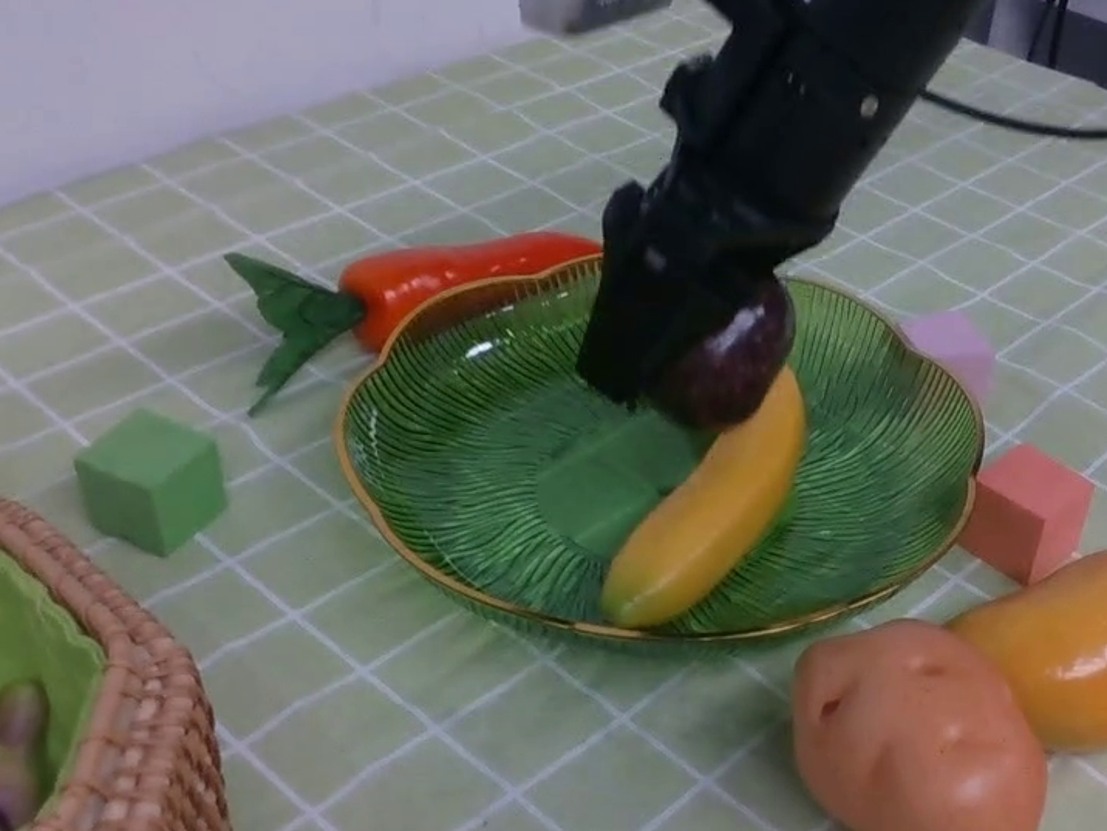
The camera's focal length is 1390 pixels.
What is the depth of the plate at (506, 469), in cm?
53.2
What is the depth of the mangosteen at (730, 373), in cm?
49.3
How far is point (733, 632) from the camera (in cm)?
46.9
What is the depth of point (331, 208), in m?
0.741
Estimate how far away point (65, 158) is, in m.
0.747
